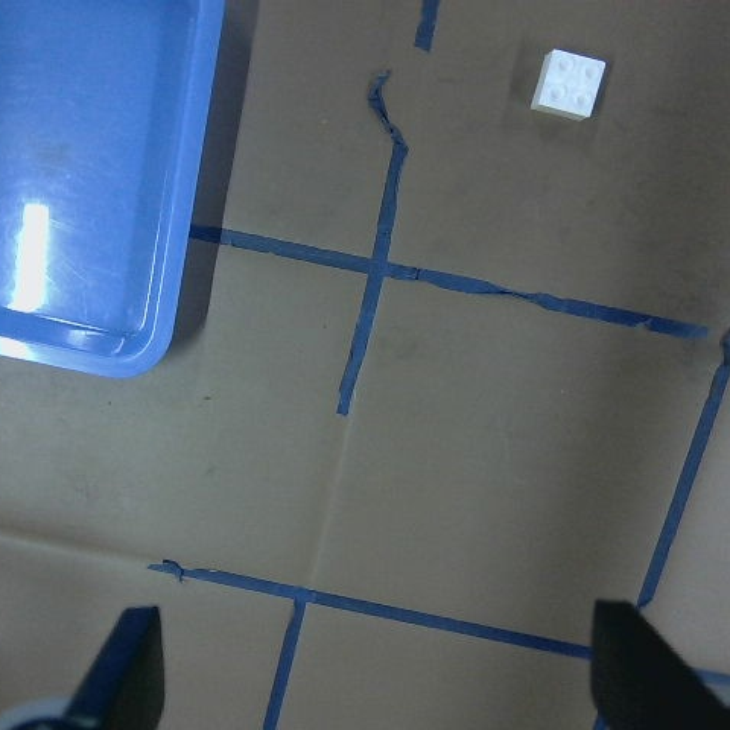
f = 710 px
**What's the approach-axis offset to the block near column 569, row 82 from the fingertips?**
0.28 meters

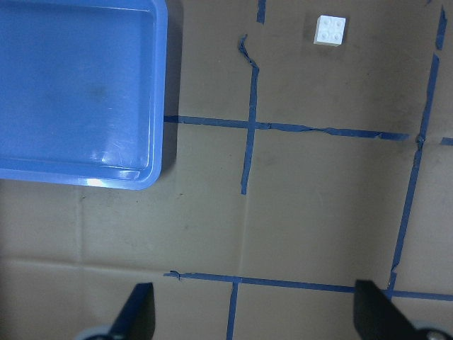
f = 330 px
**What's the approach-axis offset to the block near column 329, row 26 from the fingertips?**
0.28 meters

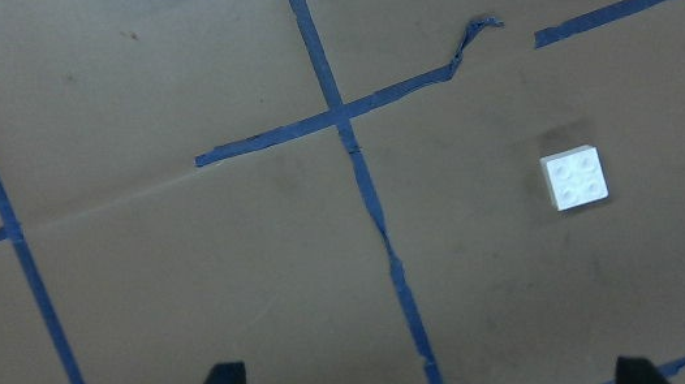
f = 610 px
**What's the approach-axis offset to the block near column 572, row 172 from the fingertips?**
0.22 meters

